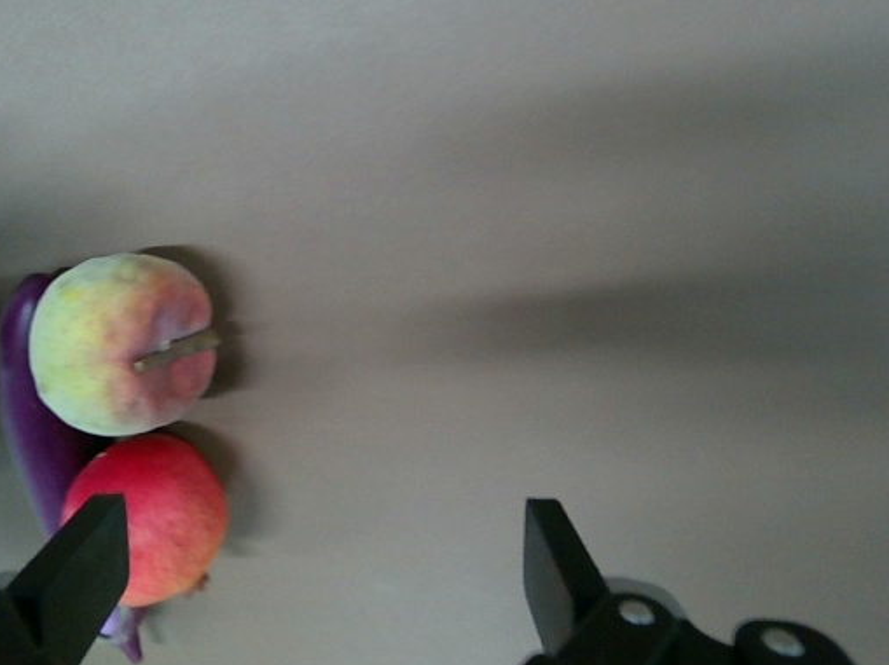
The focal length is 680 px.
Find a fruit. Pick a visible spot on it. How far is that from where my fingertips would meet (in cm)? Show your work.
Where the fingertips would meet: pixel (332, 513), depth ≈ 16.4 cm
Fruit: pixel (168, 484), depth ≈ 30.9 cm
Forward = object depth - fingertip depth = 30.9 - 16.4 = 14.5 cm
Right of the fingertips ≈ -8.5 cm
Down from the fingertips ≈ 4.0 cm
Straight-line distance = √(forward² + right² + down²) = √(14.5² + (-8.5)² + 4.0²) = 17.3 cm
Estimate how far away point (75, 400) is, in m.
0.272
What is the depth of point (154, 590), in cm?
30.1
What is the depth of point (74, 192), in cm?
32.0
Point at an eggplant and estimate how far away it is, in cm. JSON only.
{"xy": [51, 449], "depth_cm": 33.3}
